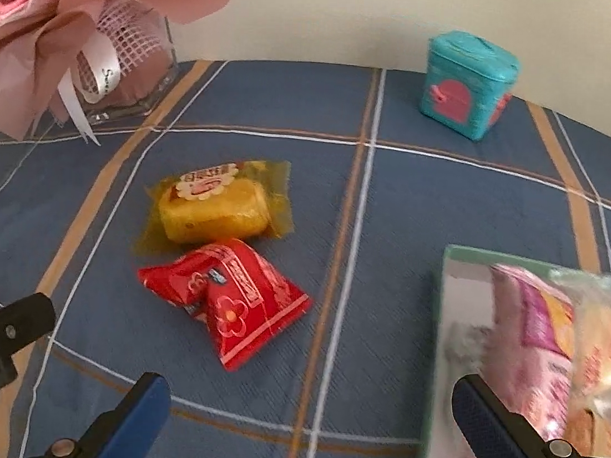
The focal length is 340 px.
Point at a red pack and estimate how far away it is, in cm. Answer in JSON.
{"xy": [223, 283], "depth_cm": 17.0}
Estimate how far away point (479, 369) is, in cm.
15.6
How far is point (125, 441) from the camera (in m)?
0.071
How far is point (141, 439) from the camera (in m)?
0.080
